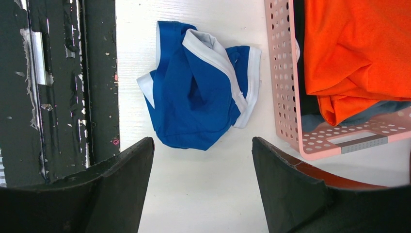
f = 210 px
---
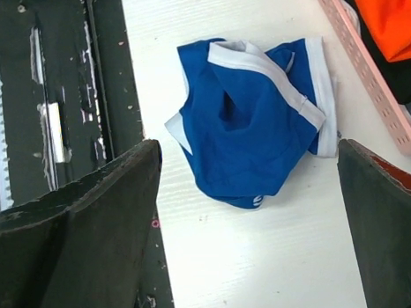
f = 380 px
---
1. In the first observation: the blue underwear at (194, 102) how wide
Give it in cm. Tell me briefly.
Probably around 16.8 centimeters.
